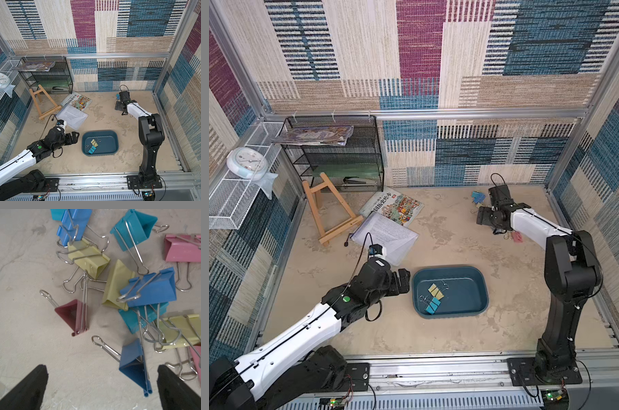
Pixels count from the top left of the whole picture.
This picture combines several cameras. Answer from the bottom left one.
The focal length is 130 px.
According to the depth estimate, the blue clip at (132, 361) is 0.118 m from the camera.
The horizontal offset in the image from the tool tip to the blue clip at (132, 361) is 0.028 m right.
